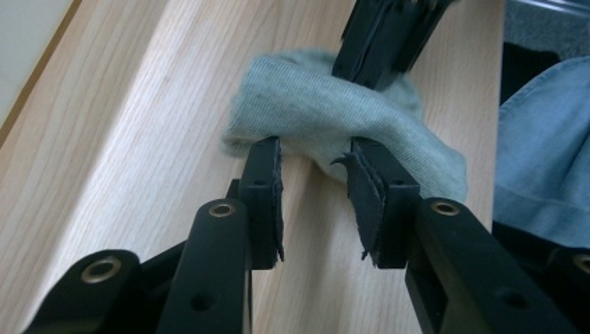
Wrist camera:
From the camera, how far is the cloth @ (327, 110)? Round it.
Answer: The estimated depth of the cloth @ (327, 110) from the camera is 8 cm.
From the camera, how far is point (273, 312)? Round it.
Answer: The estimated depth of point (273, 312) from the camera is 12 cm.
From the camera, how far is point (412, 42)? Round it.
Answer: The estimated depth of point (412, 42) from the camera is 10 cm.
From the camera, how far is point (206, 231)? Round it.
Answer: The estimated depth of point (206, 231) from the camera is 7 cm.
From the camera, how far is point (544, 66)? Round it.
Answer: The estimated depth of point (544, 66) from the camera is 26 cm.
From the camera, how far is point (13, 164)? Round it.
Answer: The estimated depth of point (13, 164) from the camera is 13 cm.
